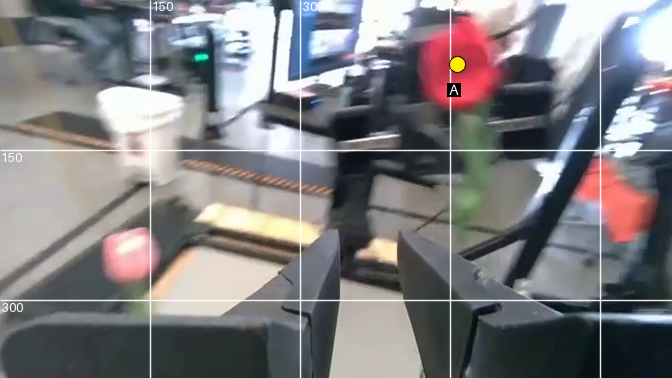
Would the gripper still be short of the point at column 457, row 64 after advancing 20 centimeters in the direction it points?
Nope.
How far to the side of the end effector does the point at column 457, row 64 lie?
Right 5 centimeters.
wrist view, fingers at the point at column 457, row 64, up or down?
Up.
